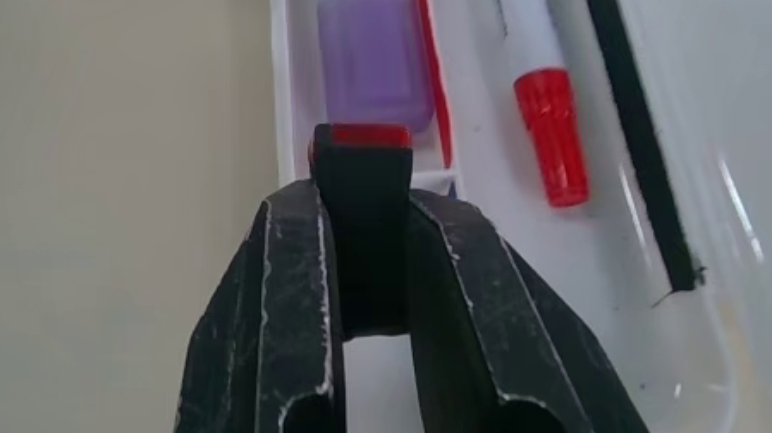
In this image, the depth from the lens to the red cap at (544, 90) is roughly 16 centimetres.
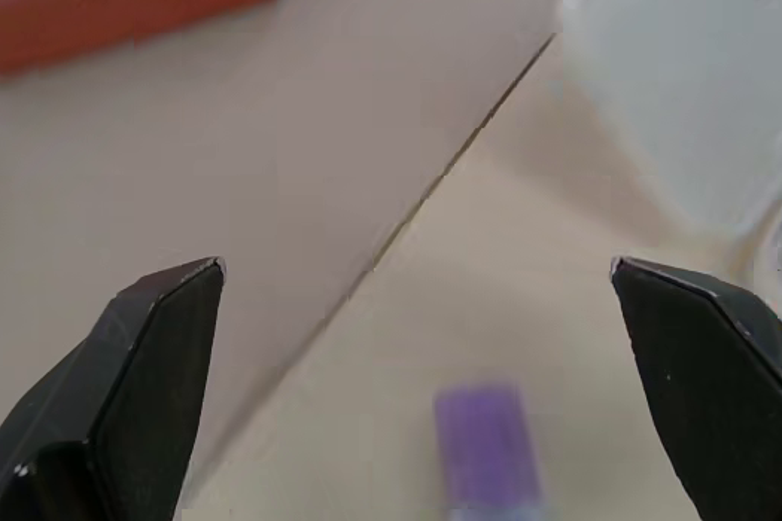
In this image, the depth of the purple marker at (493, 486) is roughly 15 centimetres.
